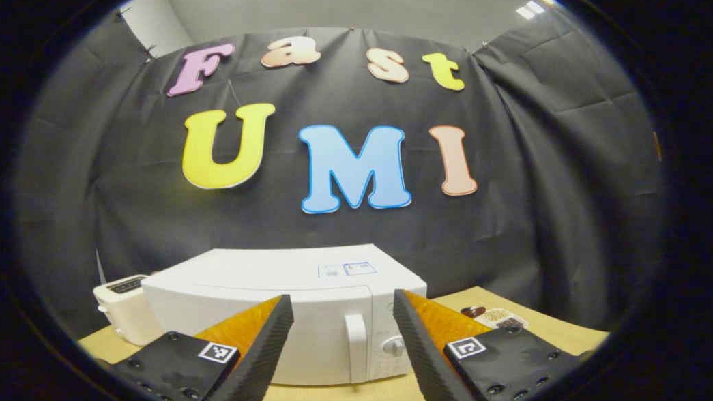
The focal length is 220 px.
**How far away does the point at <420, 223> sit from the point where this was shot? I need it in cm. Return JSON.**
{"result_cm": 72.1}

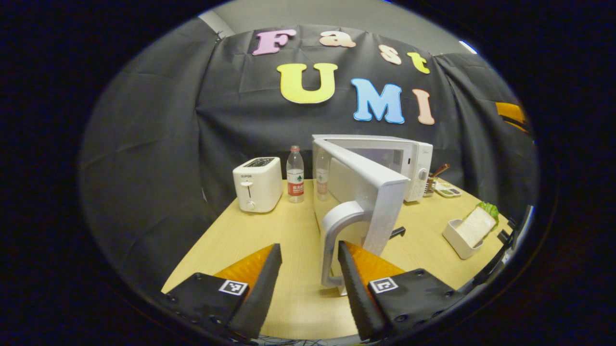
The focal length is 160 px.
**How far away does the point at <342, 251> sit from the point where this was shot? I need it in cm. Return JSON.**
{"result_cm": 12.4}

